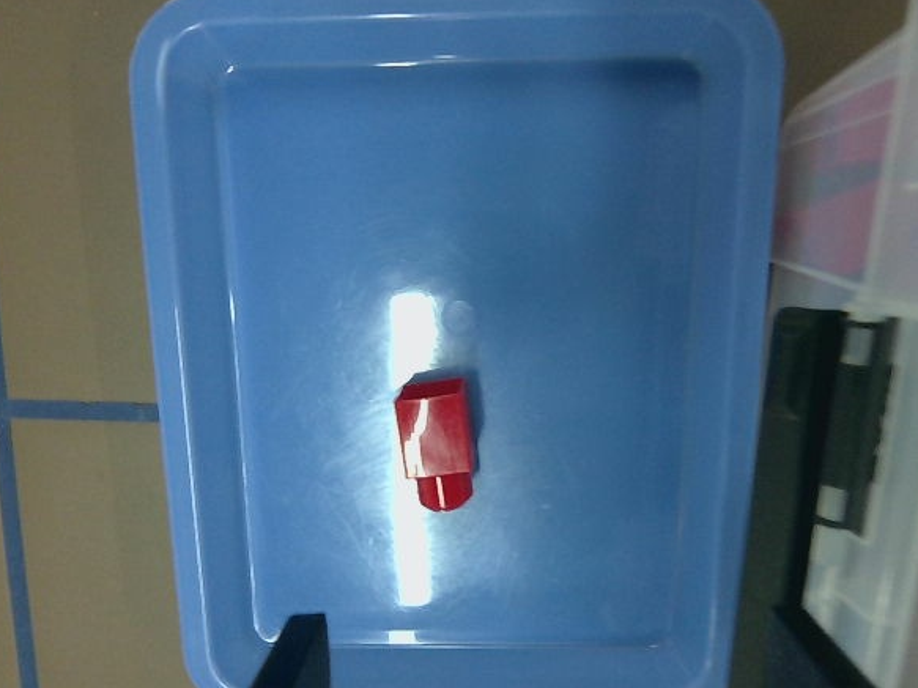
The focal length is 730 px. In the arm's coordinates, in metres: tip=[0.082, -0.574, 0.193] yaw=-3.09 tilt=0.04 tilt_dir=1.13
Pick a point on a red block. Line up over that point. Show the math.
Red block: pixel (436, 441)
Spot straight below the gripper: (522, 426)
Error right in the image ≈ -0.038 m
Error up in the image ≈ 0.000 m
Image right, in the arm's axes = (cos(yaw), sin(yaw)) = (cos(-3.09), sin(-3.09)) = (-0.999, -0.052)
Image up, in the arm's axes = (-sin(yaw), cos(yaw)) = (0.052, -0.999)
Move = error right × image right + error up × image up = -0.038 × (-0.999, -0.052) + 0.000 × (0.052, -0.999) = (0.038, 0.002) m
Goal = tip + move = (0.082, -0.574) + (0.038, 0.002) = (0.120, -0.572) m
Length of the move = √(0.038² + 0.002²) = 0.038 m
Lined up to begin with (within 0.02 m)? 0.038 ≥ 0.02, so no
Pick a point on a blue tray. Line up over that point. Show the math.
Blue tray: pixel (263, 221)
Spot straight below the gripper: (522, 426)
Error right in the image ≈ -0.116 m
Error up in the image ≈ 0.098 m
Image right, in the arm's axes = (cos(yaw), sin(yaw)) = (cos(-3.09), sin(-3.09)) = (-0.999, -0.052)
Image up, in the arm's axes = (-sin(yaw), cos(yaw)) = (0.052, -0.999)
Move = error right × image right + error up × image up = -0.116 × (-0.999, -0.052) + 0.098 × (0.052, -0.999) = (0.121, -0.092) m
Goal = tip + move = (0.082, -0.574) + (0.121, -0.092) = (0.203, -0.666) m
Length of the move = √(0.121² + (-0.092)²) = 0.152 m
Lined up to begin with (within 0.02 m)? 0.152 ≥ 0.02, so no
